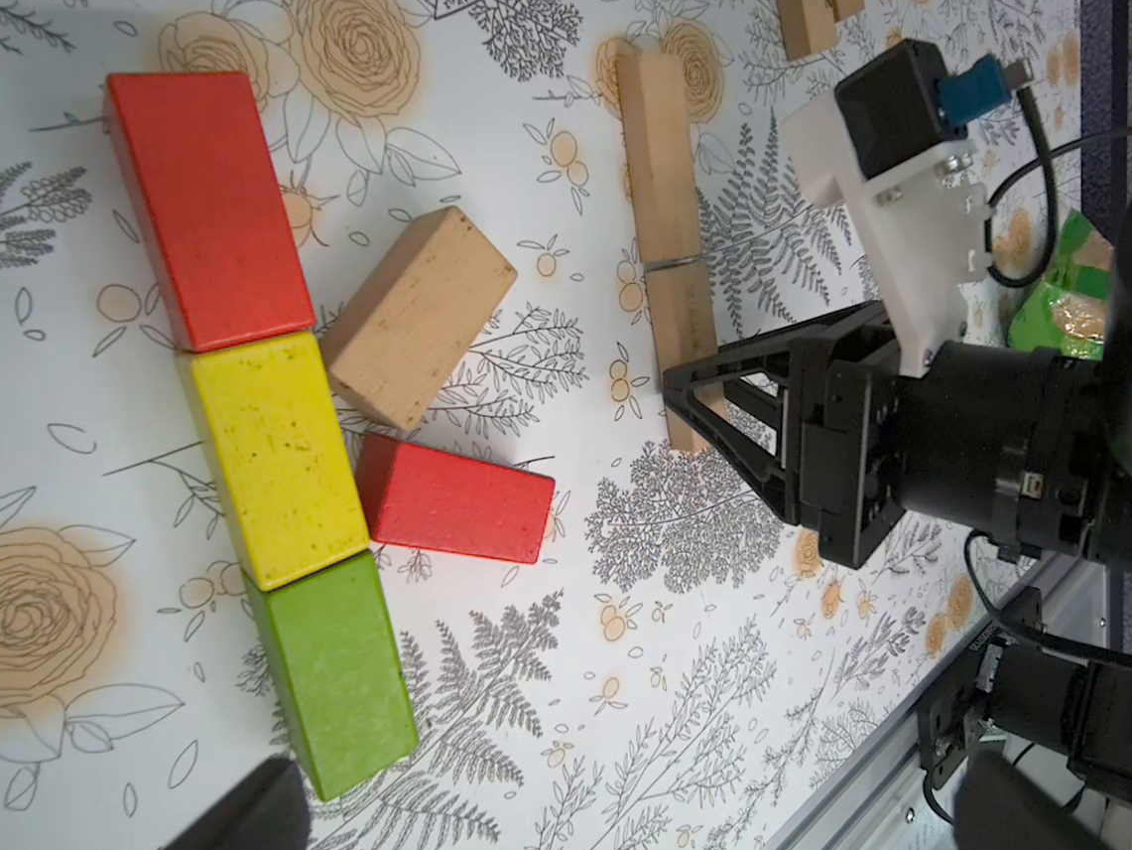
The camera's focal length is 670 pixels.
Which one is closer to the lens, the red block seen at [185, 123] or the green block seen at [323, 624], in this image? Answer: the red block
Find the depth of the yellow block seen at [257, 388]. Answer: 16.9 centimeters
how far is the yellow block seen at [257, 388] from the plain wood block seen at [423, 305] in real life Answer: 4.9 centimeters
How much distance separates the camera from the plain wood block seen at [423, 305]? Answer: 19.5 centimeters
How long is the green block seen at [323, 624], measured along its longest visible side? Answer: 6.0 centimeters
